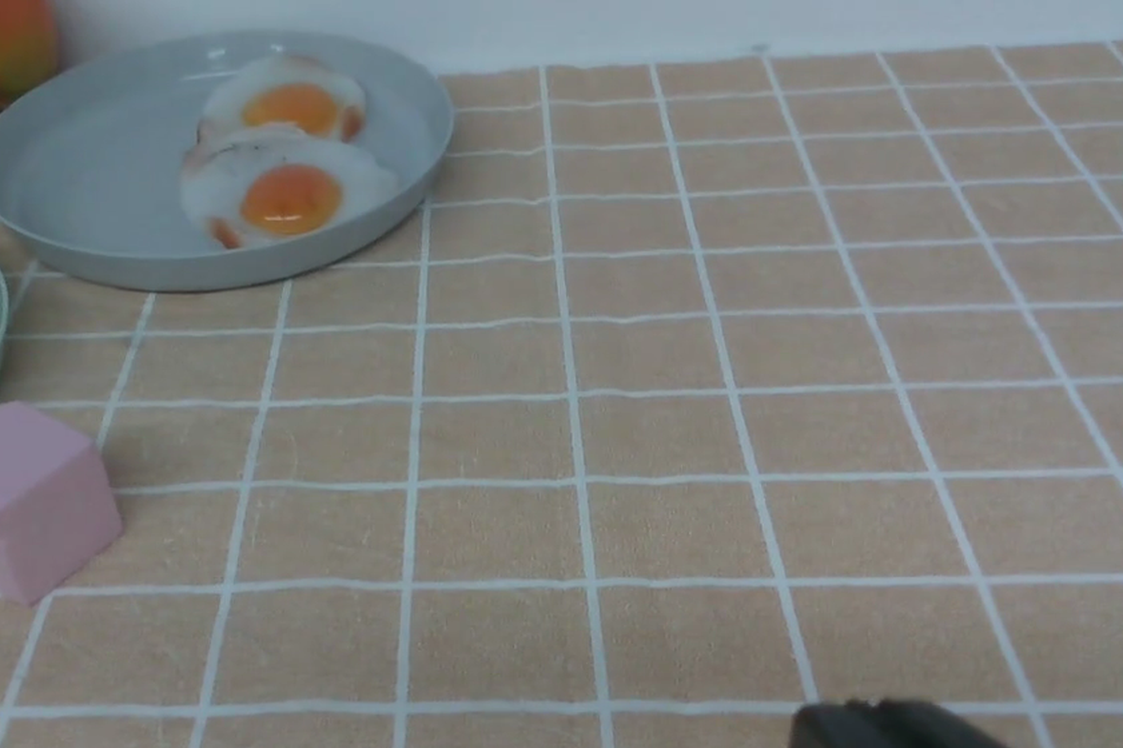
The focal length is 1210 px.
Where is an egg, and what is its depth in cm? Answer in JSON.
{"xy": [277, 184], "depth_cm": 45.4}
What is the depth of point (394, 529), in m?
0.333
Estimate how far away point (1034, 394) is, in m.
0.356
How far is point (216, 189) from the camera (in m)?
0.459
